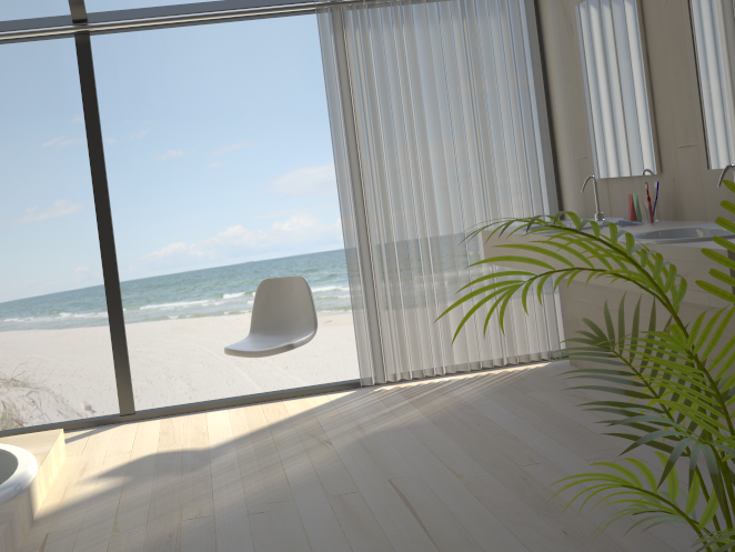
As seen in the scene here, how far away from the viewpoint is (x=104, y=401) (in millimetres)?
15110

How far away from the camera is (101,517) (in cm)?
361

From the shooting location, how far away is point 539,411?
14.6 ft

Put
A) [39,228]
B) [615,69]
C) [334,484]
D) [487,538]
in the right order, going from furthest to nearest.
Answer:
[39,228]
[615,69]
[334,484]
[487,538]

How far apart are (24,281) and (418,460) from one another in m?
12.0

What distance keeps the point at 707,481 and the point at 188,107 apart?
42.3 ft

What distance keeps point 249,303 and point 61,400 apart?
319 centimetres

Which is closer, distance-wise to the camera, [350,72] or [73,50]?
[350,72]

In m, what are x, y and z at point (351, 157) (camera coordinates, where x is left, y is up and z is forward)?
(0.09, 0.63, 5.20)

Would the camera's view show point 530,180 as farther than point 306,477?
Yes

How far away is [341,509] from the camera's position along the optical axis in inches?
134

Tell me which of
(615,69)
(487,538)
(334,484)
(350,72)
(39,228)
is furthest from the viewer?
(39,228)

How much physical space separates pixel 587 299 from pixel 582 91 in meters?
1.05

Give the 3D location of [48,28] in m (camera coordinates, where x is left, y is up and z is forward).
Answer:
(1.62, 1.25, 4.84)

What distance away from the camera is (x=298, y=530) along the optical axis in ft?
10.7

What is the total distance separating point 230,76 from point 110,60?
1867 millimetres

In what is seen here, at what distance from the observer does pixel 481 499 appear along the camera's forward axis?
3365 millimetres

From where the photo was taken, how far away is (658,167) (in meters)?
4.31

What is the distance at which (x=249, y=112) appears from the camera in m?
15.3

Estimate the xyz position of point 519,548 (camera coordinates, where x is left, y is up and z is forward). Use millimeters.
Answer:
(-430, -772, 2910)

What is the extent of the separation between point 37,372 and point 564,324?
11.1 metres

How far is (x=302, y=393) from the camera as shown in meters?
5.31

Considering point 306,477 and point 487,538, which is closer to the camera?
point 487,538
